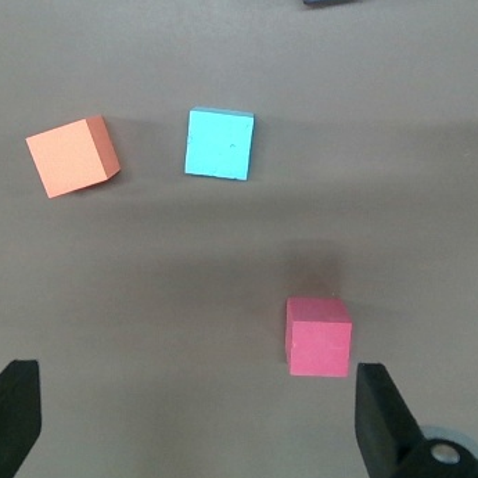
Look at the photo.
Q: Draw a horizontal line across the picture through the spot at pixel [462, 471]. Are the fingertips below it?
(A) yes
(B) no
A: (B) no
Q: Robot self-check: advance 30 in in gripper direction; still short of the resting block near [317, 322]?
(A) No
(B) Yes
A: (A) No
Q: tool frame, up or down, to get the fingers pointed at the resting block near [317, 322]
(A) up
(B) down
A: (B) down
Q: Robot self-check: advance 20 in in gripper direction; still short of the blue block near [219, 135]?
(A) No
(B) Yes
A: (A) No
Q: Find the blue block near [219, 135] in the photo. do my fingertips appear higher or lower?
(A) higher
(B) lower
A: (B) lower
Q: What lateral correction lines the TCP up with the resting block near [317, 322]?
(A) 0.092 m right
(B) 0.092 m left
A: (A) 0.092 m right
